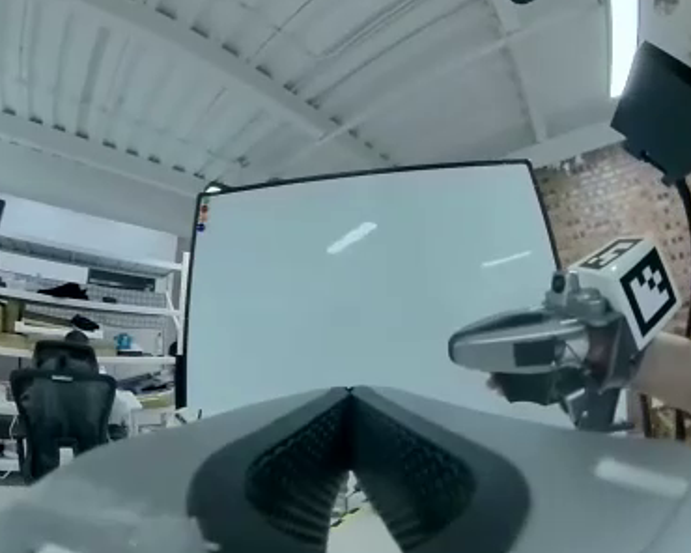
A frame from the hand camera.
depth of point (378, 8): 115.5cm
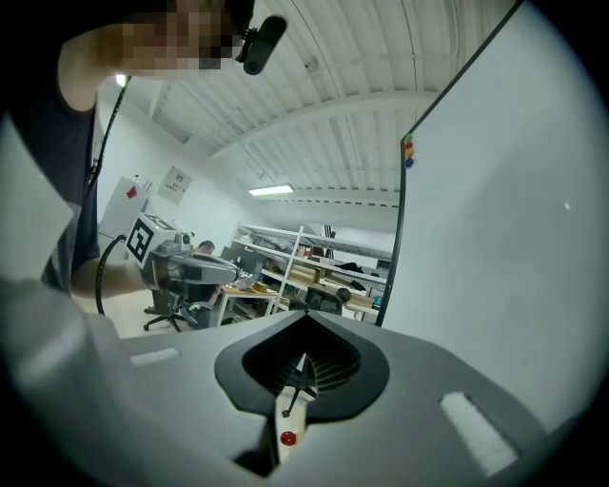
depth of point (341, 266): 201.4cm
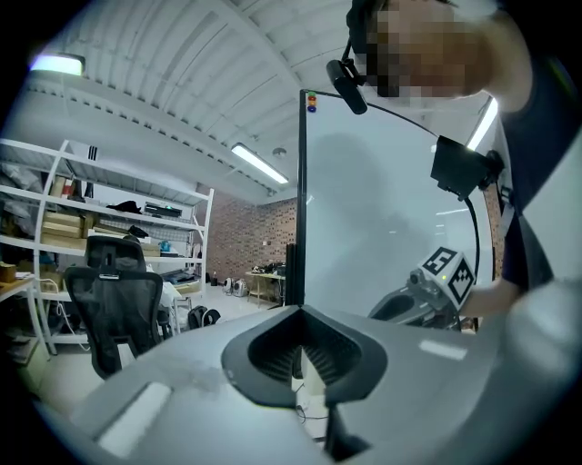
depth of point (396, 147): 35.1cm
